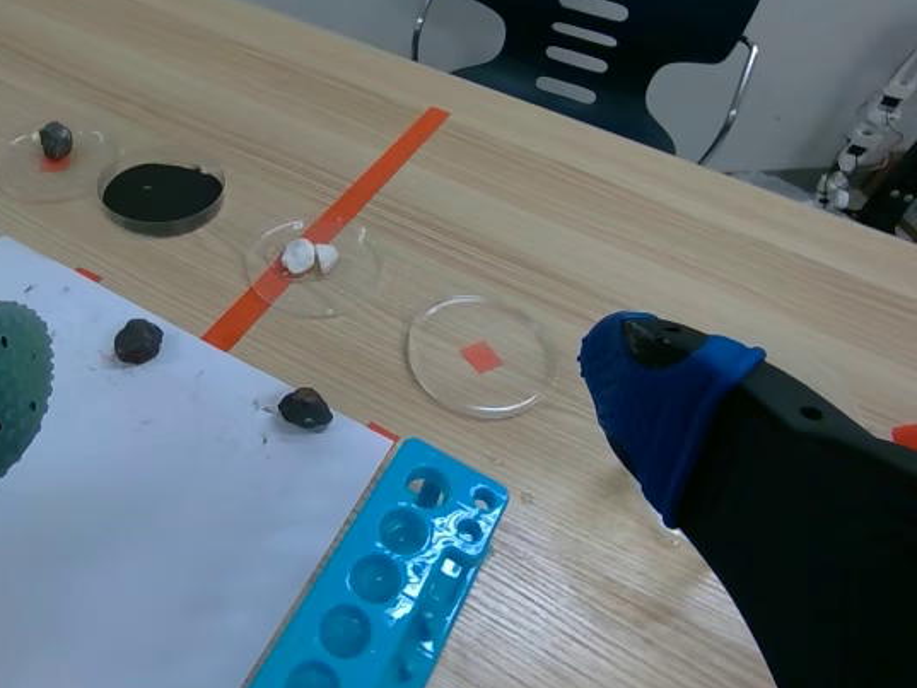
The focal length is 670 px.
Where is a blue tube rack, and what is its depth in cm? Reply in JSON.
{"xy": [349, 664], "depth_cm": 23.2}
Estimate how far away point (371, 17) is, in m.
1.339
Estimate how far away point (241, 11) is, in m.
0.680
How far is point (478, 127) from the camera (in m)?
0.585
